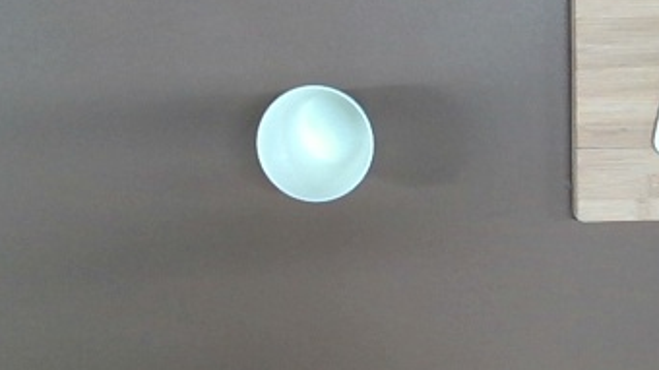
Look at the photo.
- the cup at pixel (314,132) - width: 81 millimeters
- lens-to-cup at pixel (314,132) distance: 559 millimeters
